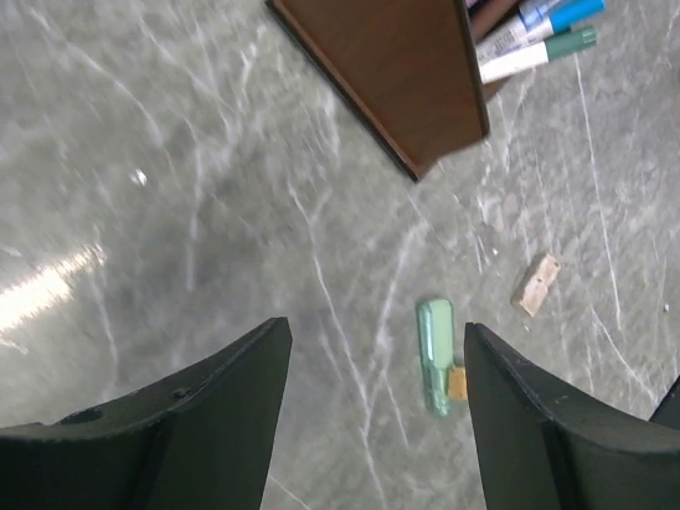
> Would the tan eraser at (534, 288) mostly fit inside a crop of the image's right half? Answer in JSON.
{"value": "yes"}
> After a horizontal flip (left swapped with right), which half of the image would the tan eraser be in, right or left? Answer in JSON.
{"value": "left"}
